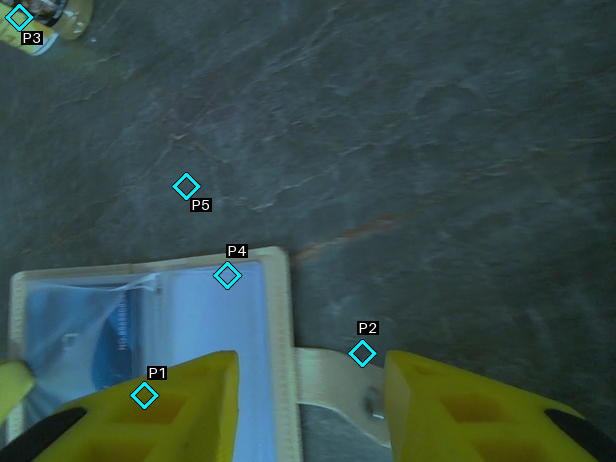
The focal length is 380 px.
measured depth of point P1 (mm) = 71
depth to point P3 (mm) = 263
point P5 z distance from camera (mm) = 197
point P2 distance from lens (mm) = 139
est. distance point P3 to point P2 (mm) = 322
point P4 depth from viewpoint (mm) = 169
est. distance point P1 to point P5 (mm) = 141
